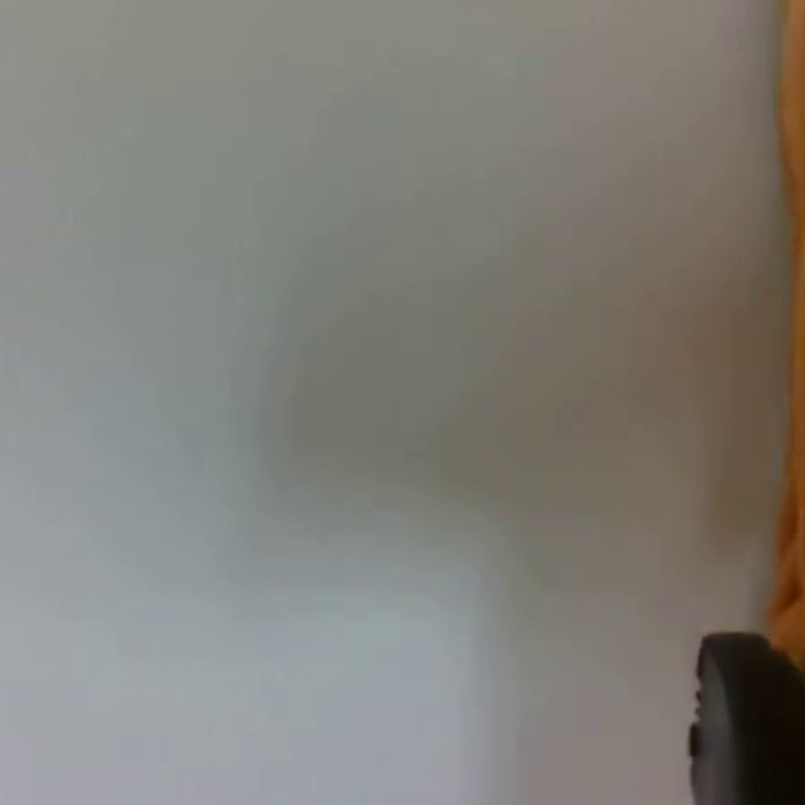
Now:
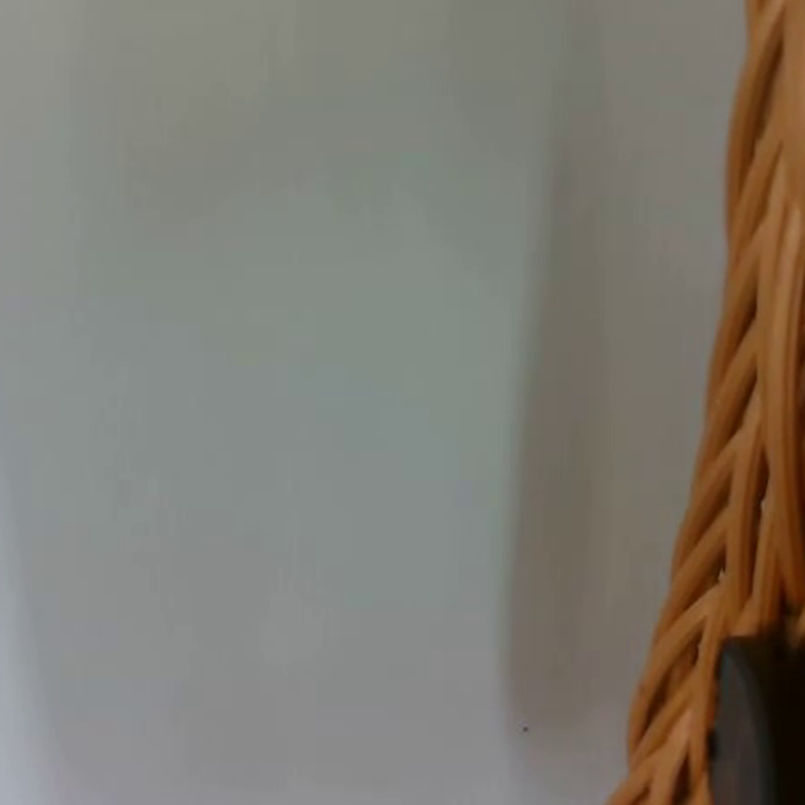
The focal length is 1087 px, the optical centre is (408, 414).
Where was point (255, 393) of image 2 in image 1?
[279, 238]
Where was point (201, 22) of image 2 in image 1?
out of view
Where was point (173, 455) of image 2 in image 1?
[109, 287]
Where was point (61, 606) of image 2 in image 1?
out of view
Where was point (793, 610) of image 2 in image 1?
moved
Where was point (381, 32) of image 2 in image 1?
out of view
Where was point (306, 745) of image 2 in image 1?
out of view
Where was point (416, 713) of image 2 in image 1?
out of view
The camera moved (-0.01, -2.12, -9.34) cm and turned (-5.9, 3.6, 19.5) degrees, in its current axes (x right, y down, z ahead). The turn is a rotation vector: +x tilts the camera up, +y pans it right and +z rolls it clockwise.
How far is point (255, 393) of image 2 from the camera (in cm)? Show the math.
Same point in image 1: (279, 238)
Lens distortion: small
With the camera's turn undone = (279, 238) rotated by (5.9, -3.6, -19.5) degrees = (135, 187)
Disparity in y = 187 - 393 = -206 px
Pixels from centre = 187 - 414 = -227 px
Depth = (focal length × move down - pixels from centre × move ahead) / disparity = (1087 × (-2.12) - (-227) × (-9.34)) / (-206) = (-2304.44 - 2120.18) / (-206) = -4424.62 / (-206) = 21.5 cm
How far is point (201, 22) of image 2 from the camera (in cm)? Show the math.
Same point in image 1: out of view, so can't triangulate
Estimated depth ≈ 18.6 cm
